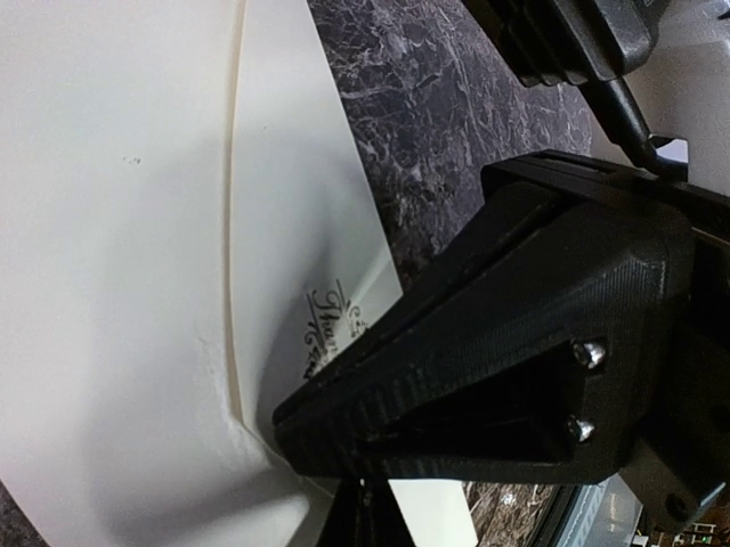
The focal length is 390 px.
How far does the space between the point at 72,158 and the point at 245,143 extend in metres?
0.040

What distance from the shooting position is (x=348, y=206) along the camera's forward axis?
103mm

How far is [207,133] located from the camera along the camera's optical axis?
7.9 centimetres

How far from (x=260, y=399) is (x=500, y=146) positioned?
15.2cm

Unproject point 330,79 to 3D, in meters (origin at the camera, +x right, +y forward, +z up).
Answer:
(-0.007, 0.104, 0.057)

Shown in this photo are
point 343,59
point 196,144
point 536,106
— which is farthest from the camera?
point 536,106

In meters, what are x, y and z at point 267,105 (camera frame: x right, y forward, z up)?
(-0.022, 0.089, 0.042)

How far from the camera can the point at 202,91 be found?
0.258 ft

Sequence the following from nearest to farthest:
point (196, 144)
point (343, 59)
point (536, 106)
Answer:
point (196, 144) → point (343, 59) → point (536, 106)

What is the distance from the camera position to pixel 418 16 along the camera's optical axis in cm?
13.9

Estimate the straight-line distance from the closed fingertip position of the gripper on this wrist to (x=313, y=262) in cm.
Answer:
5.8

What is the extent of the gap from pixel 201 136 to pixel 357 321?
6.0 cm

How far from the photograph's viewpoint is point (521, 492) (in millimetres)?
162

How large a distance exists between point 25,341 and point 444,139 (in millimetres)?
141

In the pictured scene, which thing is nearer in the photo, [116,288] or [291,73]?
[116,288]

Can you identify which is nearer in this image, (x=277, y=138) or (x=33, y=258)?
(x=33, y=258)

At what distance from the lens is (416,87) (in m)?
0.131

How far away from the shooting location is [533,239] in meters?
0.067

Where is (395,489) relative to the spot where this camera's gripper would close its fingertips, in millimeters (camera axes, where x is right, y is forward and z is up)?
(9, 13, -10)

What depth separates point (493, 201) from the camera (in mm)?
86

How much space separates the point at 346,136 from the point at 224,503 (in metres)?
0.098

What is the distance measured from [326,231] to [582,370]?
0.219 ft

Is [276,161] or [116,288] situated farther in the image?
[276,161]

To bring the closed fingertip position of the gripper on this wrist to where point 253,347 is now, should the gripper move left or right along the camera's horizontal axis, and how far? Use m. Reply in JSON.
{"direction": "left", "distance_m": 0.025}

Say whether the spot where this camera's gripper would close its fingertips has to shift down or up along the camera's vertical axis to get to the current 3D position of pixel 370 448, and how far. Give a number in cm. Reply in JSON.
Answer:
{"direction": "up", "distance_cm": 1.8}

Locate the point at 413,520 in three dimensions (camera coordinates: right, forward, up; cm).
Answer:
(1.9, 10.9, -8.0)

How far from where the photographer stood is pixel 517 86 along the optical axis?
0.195m
